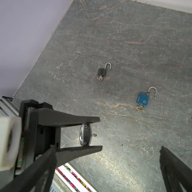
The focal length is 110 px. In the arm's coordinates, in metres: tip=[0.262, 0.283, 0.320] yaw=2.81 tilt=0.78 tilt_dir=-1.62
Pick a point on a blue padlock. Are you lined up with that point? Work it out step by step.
Blue padlock: at (143, 99)
Going straight down, the gripper lands at: (129, 131)
Error right in the image ≈ 0.056 m
Error up in the image ≈ 0.104 m
Image right, in the arm's axes = (cos(yaw), sin(yaw)) = (cos(2.81), sin(2.81)) = (-0.946, 0.326)
Image up, in the arm's axes = (-sin(yaw), cos(yaw)) = (-0.326, -0.946)
Move = error right × image right + error up × image up = 0.056 × (-0.946, 0.326) + 0.104 × (-0.326, -0.946) = (-0.087, -0.080) m
Target = tip + move = (0.262, 0.283) + (-0.087, -0.080) = (0.175, 0.203) m
Distance to move = √((-0.087)² + (-0.080)²) = 0.118 m
Lined up (within 0.02 m)? 0.118 ≥ 0.02, so no
